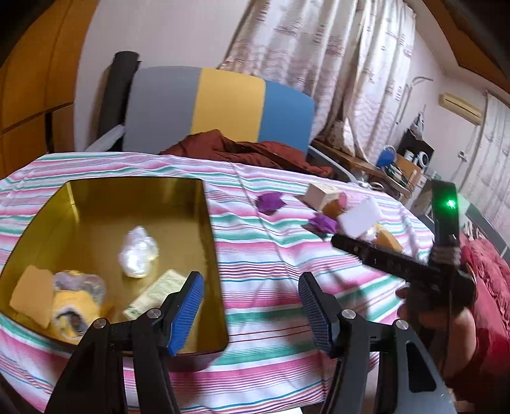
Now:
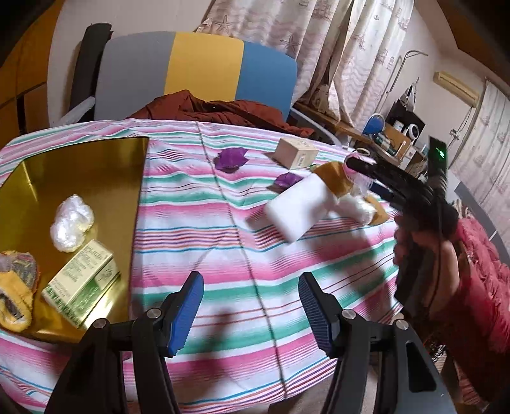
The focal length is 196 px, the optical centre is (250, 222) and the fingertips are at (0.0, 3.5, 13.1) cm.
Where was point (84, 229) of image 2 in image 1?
[151, 258]
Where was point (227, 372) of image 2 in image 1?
[284, 374]
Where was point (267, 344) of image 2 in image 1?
[312, 352]
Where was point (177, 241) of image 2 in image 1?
[238, 273]
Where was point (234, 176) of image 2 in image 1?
[274, 218]
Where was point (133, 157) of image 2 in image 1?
[185, 196]
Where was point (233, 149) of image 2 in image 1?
[272, 194]
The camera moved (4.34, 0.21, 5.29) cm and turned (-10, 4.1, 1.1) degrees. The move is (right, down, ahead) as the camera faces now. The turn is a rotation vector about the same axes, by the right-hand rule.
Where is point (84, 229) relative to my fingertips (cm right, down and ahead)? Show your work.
Same point in image 1: (151, 258)
Lens distortion: too large to triangulate
Estimated depth ≈ 15.0 cm
Right of the camera ≈ -17.3 cm
Down from the camera ≈ 0.7 cm
From the fingertips = (right, down, depth) − fingertips = (-17.3, 0.7, 15.0) − (0.0, 3.5, 13.1) = (-17.3, -2.8, 1.9) cm
Is that point where the fingertips would close? no
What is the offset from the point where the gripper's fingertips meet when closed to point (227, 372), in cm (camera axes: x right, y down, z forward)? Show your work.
Same point in image 1: (284, 374)
Lens distortion: too large to triangulate
Estimated depth ≈ 12.1 cm
Right of the camera ≈ -1.8 cm
Down from the camera ≈ 11.9 cm
From the fingertips = (right, down, depth) − fingertips = (-1.8, 11.9, 12.1) − (0.0, 3.5, 13.1) = (-1.8, 8.4, -1.0) cm
Is that point where the fingertips would close? no
